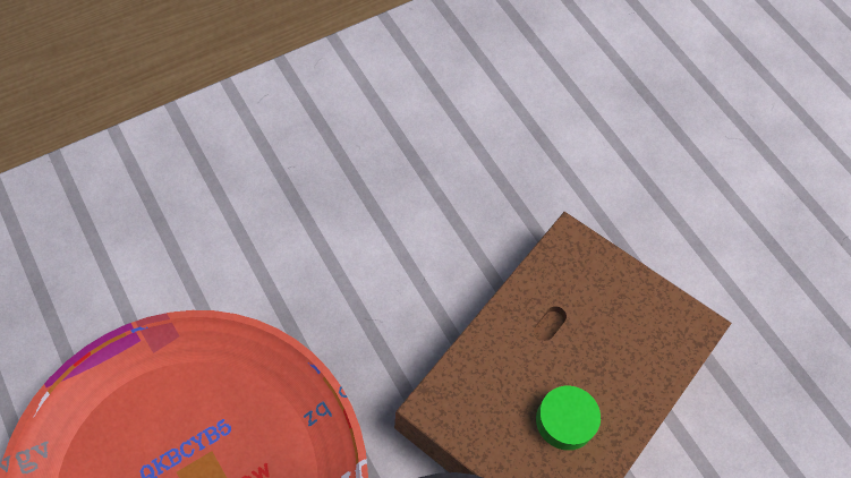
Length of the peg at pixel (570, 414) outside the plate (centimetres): 1.0 centimeters
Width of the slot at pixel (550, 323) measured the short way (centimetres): 0.9 centimeters
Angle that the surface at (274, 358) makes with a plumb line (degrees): 63 degrees
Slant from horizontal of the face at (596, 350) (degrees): 0 degrees
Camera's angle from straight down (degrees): 28 degrees
